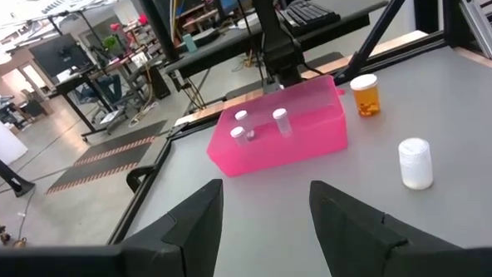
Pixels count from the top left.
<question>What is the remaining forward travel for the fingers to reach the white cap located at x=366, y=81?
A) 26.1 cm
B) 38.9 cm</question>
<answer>B</answer>
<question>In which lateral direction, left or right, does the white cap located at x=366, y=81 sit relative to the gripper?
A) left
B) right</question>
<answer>B</answer>
